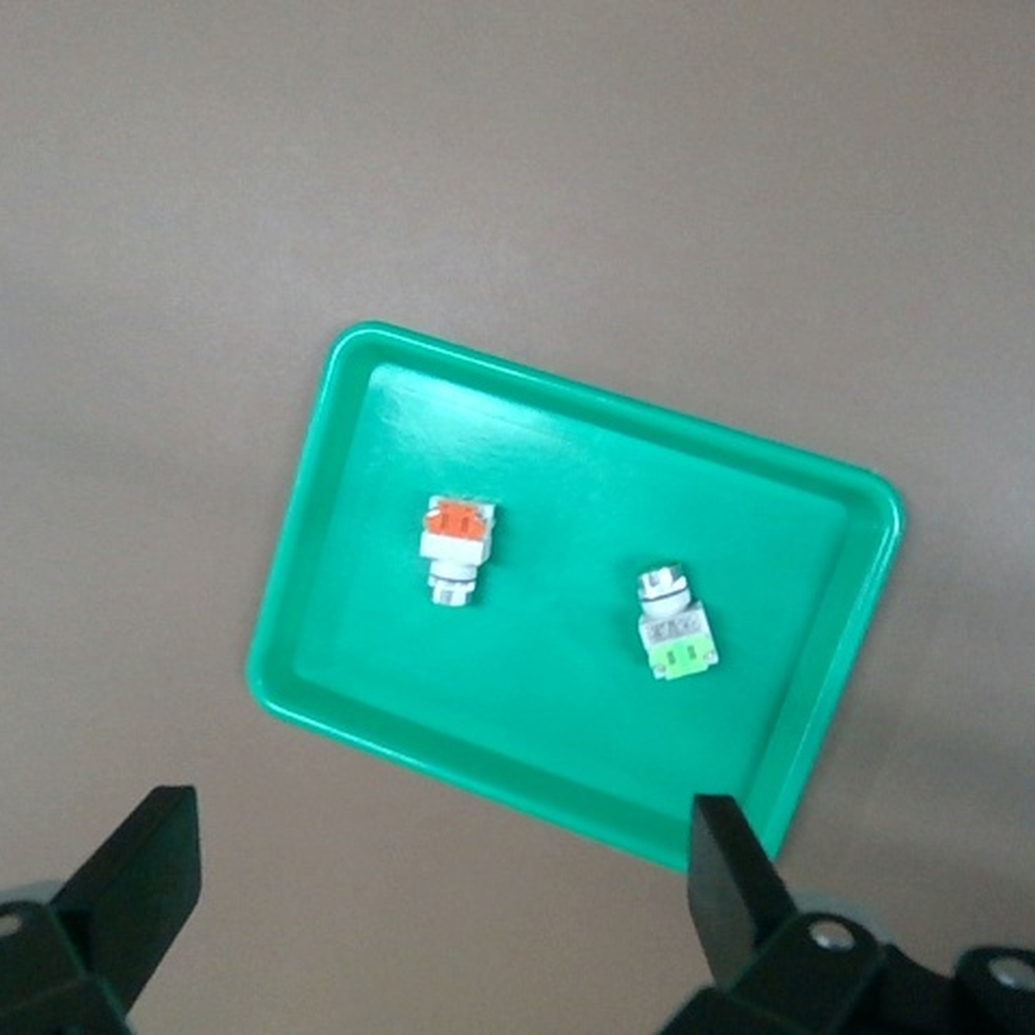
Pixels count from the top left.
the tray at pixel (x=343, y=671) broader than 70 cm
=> Nope
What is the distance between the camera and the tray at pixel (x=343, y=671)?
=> Approx. 54.1 cm
